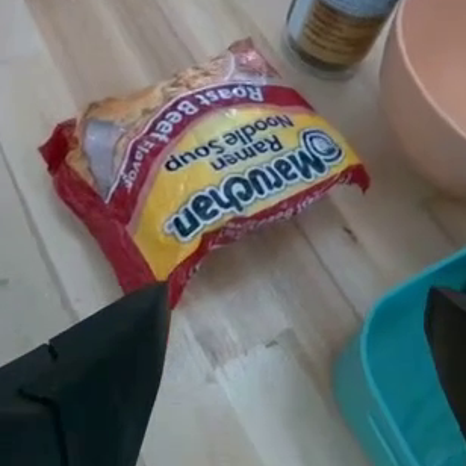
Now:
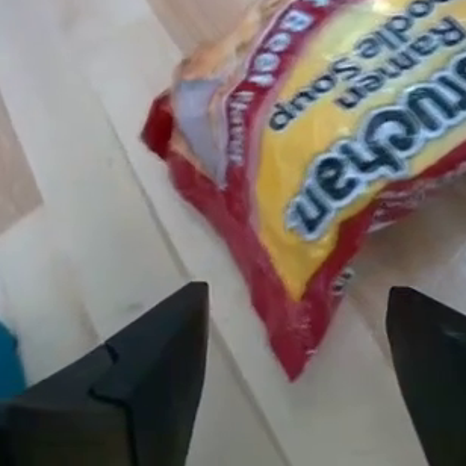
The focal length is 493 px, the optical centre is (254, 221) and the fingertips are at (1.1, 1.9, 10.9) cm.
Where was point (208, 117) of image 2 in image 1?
[113, 150]
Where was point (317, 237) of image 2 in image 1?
[188, 240]
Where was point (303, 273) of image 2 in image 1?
[172, 263]
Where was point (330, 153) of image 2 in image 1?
[203, 192]
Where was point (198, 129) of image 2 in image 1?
[102, 156]
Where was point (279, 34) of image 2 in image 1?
[175, 111]
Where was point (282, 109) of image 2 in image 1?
[174, 159]
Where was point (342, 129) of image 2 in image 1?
[212, 180]
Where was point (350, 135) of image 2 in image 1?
[216, 185]
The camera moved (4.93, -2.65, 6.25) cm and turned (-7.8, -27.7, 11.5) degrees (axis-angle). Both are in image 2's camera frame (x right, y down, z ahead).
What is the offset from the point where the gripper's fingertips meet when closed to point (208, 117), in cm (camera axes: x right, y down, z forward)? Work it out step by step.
In image 1: (113, 150)
Lens distortion: small
Corrected for the turn = (113, 150) rotated by (7.8, 27.7, -11.5) degrees = (336, 87)
Disparity in x = 336 − 208 = 128 px
Pixels from centre = 336 − 254 = 82 px
Depth = (focal length × move right − pixels from centre × move ahead) / disparity = (493 × 4.93 − 82 × 6.25) / 128 = (2430.49 − 512.5) / 128 = 1917.99 / 128 = 15.0 cm
Right of the camera = (x − centre x) × depth / focal length = (208 − 254) × 15.0 / 493 = -1.4 cm
Down from the camera = (y − centre y) × depth / focal length = (117 − 221) × 15.0 / 493 = -3.2 cm
From the fingertips = (right, down, depth) − fingertips = (-1.4, -3.2, 15.0) − (1.1, 1.9, 10.9) = (-2.5, -5.1, 4.1) cm
Would closing now pinch that exact spot? no
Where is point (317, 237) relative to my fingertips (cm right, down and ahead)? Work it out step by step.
In image 1: (188, 240)
Lens distortion: small
Corrected for the turn = (188, 240) rotated by (7.8, 27.7, -11.5) degrees = (431, 159)
Disparity in x = 431 − 317 = 114 px
Pixels from centre = 431 − 254 = 177 px
Depth = (focal length × move right − pixels from centre × move ahead) / disparity = (493 × 4.93 − 177 × 6.25) / 114 = (2430.49 − 1106.25) / 114 = 1324.24 / 114 = 11.6 cm
Right of the camera = (x − centre x) × depth / focal length = (317 − 254) × 11.6 / 493 = 1.5 cm
Down from the camera = (y − centre y) × depth / focal length = (237 − 221) × 11.6 / 493 = 0.4 cm
From the fingertips = (right, down, depth) − fingertips = (1.5, 0.4, 11.6) − (1.1, 1.9, 10.9) = (0.4, -1.5, 0.7) cm
Would closing now pinch that exact spot? maybe
